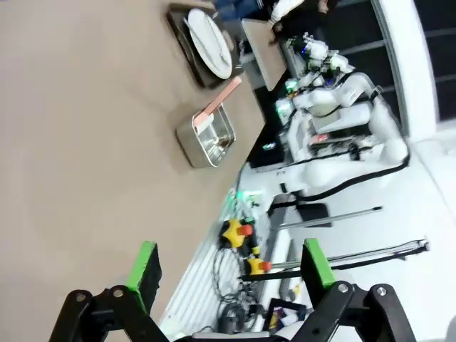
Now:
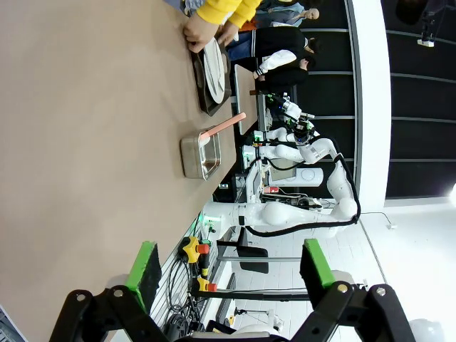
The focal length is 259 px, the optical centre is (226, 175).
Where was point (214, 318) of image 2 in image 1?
[275, 295]
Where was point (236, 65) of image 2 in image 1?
[243, 21]
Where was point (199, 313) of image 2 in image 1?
[258, 293]
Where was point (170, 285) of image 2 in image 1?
[216, 276]
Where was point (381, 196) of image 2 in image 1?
[431, 122]
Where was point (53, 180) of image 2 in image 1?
[15, 241]
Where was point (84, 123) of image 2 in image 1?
[31, 167]
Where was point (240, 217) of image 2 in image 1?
[281, 185]
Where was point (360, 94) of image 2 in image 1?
[384, 19]
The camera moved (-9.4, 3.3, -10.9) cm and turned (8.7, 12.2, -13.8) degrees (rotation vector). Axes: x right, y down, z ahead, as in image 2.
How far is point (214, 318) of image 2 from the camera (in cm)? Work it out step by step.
In image 1: (275, 295)
Lens distortion: too large to triangulate
Depth ≈ 118.5 cm
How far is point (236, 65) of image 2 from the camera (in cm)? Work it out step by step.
In image 1: (243, 21)
Lens distortion: too large to triangulate
Depth ≈ 201.3 cm
